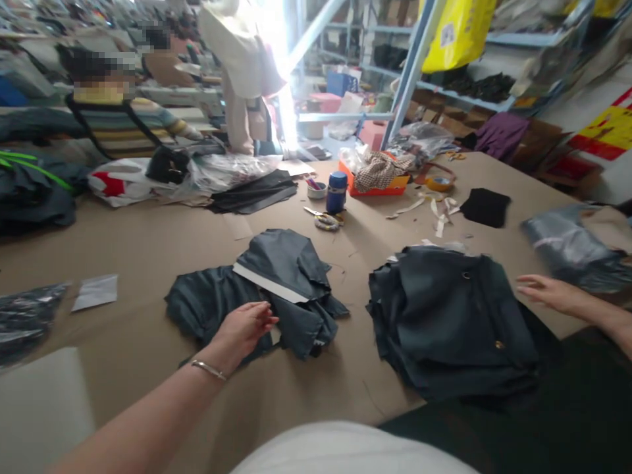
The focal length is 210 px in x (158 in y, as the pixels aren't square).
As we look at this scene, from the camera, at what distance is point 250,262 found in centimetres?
62.2

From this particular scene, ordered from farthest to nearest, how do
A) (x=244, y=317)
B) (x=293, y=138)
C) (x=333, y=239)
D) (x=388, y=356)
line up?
(x=293, y=138) → (x=333, y=239) → (x=388, y=356) → (x=244, y=317)

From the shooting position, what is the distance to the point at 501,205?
892mm

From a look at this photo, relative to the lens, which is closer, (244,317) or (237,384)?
(244,317)

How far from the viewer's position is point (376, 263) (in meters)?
0.639

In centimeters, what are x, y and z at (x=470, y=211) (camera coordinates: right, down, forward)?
(68.0, -14.7, 83.7)

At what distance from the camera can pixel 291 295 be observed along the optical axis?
0.490 m

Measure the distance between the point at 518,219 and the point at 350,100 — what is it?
166.4cm

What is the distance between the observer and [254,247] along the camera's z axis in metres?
0.673

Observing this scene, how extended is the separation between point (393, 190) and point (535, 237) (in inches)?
22.76

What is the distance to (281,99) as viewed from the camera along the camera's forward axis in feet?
2.787

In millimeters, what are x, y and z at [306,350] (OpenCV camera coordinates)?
(-16, 295, 403)

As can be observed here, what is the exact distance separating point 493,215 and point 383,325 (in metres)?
0.842

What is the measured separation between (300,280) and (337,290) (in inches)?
4.37

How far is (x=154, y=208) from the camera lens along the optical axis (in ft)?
2.669

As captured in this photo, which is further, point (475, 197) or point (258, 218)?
point (475, 197)

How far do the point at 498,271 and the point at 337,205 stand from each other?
0.547m

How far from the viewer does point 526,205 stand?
35.46 inches

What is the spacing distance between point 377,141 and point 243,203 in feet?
3.174

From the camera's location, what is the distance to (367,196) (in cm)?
88.5

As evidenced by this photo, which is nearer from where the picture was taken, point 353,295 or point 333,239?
point 353,295

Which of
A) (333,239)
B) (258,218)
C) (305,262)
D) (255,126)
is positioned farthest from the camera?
(255,126)

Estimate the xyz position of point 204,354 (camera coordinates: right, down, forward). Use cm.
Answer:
(-15.1, 21.6, 30.1)
